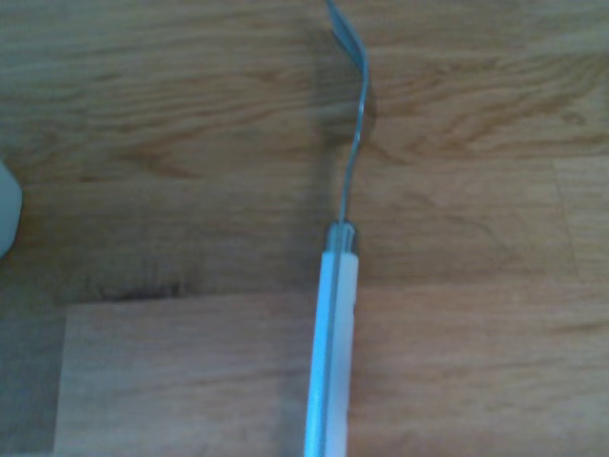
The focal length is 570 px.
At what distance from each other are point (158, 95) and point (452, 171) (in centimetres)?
13.4

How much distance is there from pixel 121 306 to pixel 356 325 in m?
0.090

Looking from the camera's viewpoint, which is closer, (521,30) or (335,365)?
(335,365)

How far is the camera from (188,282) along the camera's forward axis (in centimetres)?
22.4

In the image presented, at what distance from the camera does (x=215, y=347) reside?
0.702ft

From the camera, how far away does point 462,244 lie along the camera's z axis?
0.755ft

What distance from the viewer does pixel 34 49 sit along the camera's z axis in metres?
0.265

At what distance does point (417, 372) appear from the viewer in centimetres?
21.1

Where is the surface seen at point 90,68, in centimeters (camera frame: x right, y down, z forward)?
(-10.1, -7.4, 26.1)

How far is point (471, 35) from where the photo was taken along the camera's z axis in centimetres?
26.8

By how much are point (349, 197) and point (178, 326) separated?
0.281ft

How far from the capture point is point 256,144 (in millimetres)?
247

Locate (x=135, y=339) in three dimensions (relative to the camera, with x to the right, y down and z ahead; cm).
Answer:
(-6.6, 4.0, 21.5)

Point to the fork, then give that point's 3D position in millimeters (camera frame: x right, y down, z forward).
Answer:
(337, 314), at (9, 29, 201)

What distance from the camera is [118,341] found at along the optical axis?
0.215m

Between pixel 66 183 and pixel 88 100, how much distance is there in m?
0.041
